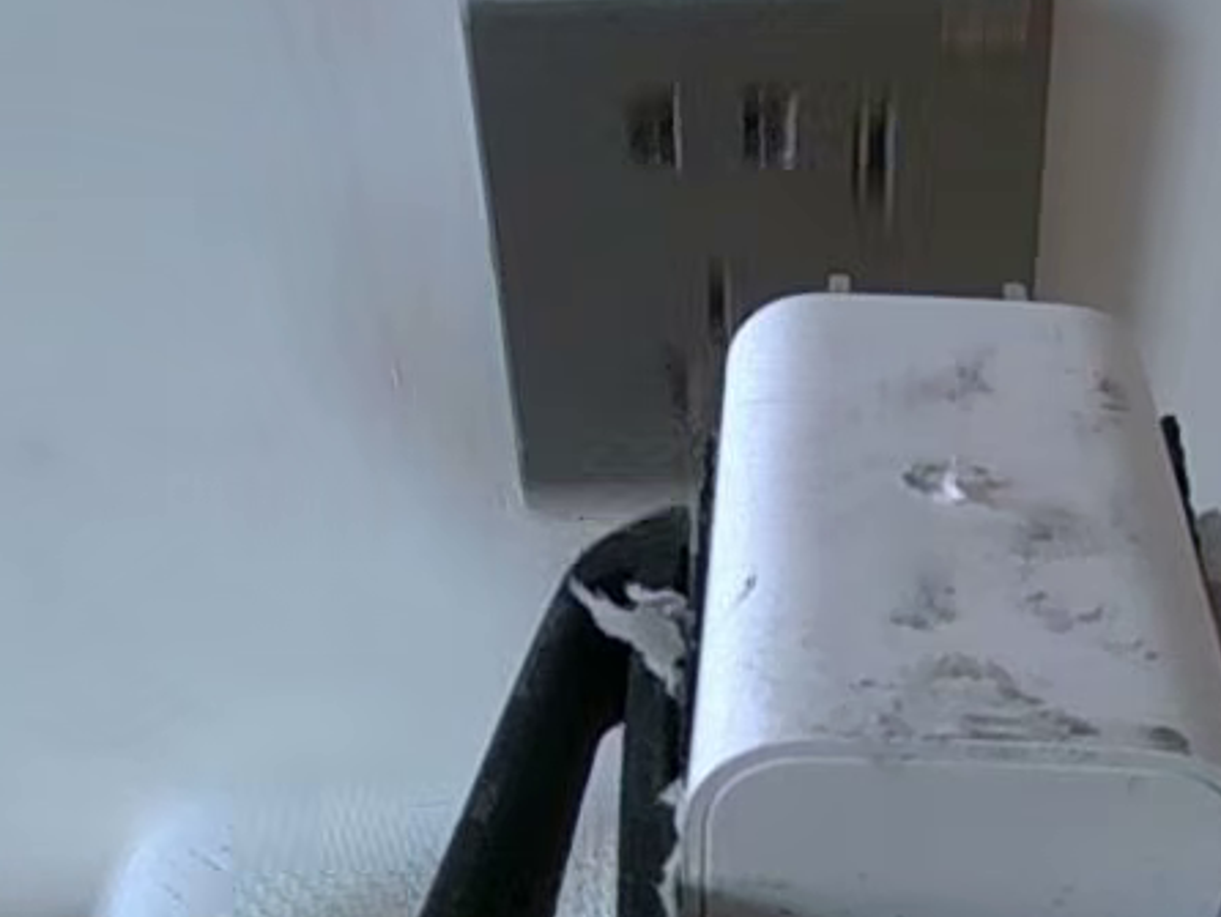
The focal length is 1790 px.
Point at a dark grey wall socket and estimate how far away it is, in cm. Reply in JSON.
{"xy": [751, 146], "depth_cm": 26.9}
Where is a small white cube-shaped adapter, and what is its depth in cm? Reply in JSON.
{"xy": [970, 866], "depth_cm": 8.7}
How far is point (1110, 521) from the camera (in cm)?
9.9
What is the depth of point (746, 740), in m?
0.084
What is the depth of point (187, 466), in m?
0.308
